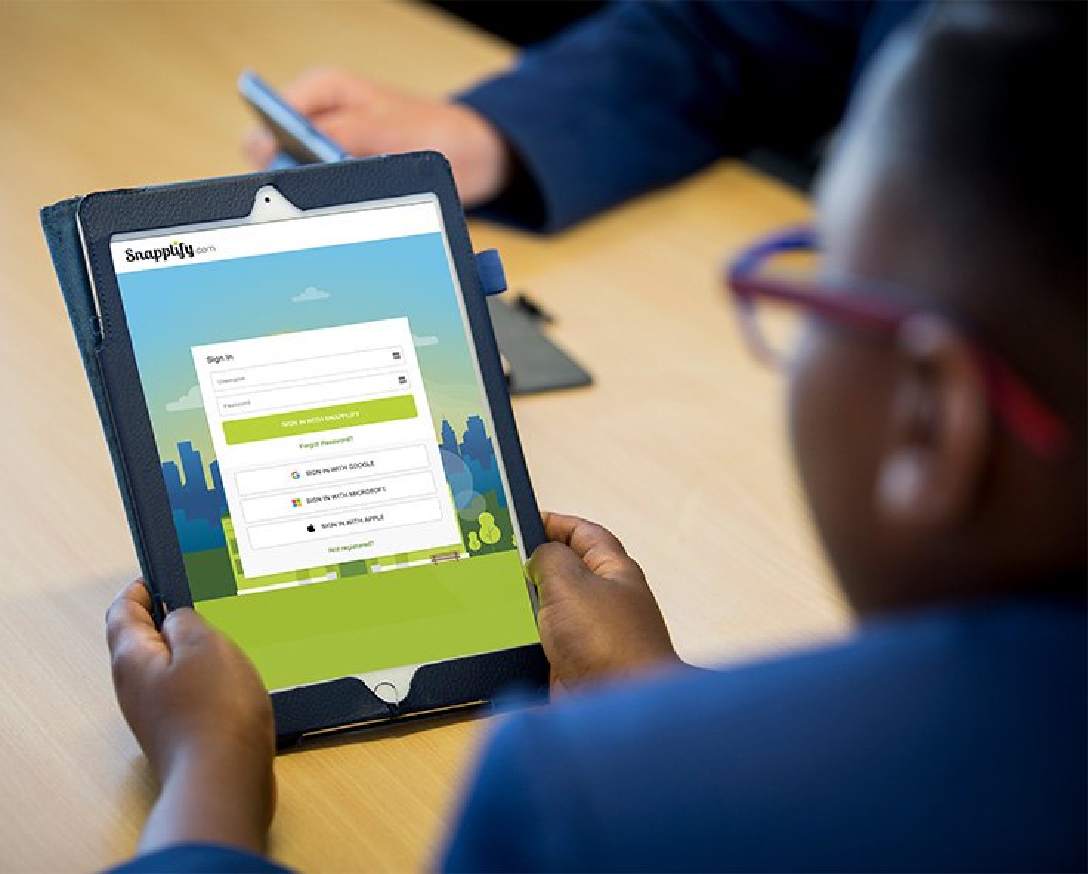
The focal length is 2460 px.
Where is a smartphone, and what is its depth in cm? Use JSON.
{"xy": [287, 126], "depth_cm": 132.6}
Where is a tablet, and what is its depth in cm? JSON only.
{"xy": [320, 434], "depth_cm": 102.9}
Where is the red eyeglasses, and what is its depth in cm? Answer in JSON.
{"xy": [871, 320], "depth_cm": 78.7}
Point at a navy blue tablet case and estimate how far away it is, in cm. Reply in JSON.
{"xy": [139, 437], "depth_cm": 102.1}
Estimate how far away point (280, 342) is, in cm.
103.8
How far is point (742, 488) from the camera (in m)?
1.23
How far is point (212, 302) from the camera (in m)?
1.04
